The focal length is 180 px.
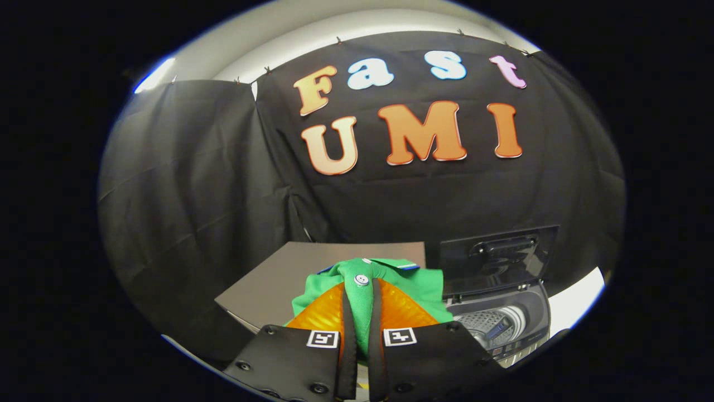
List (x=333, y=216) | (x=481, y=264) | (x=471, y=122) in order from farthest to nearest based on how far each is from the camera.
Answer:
1. (x=333, y=216)
2. (x=471, y=122)
3. (x=481, y=264)

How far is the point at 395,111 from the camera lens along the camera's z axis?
742mm

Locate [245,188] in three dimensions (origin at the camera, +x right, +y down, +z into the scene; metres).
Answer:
(-0.636, -0.127, 0.854)

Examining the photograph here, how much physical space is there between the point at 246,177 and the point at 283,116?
19.22 inches

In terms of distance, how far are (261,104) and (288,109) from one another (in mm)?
218

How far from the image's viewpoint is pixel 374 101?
2.468 feet

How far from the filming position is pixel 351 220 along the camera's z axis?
1125 millimetres

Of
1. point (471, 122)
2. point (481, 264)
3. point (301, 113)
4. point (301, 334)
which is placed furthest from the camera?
point (301, 113)

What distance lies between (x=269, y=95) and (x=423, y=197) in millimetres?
1194

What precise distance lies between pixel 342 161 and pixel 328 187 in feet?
0.69

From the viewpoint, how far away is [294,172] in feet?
3.54

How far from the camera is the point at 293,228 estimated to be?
3.703 feet

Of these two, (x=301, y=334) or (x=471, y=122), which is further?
(x=471, y=122)

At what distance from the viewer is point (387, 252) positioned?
0.43 metres

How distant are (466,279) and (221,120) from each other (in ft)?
4.45

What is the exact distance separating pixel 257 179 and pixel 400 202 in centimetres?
81.8

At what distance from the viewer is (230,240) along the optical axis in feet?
2.48

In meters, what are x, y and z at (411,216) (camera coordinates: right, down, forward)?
(0.272, 0.052, 0.964)

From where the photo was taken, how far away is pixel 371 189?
3.190 feet

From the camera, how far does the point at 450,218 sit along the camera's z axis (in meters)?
0.89

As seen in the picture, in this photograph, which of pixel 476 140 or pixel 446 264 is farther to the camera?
pixel 476 140

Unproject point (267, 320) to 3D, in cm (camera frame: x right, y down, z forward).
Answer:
(-16.4, 22.2, 22.7)

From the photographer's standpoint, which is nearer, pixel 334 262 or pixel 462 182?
pixel 334 262
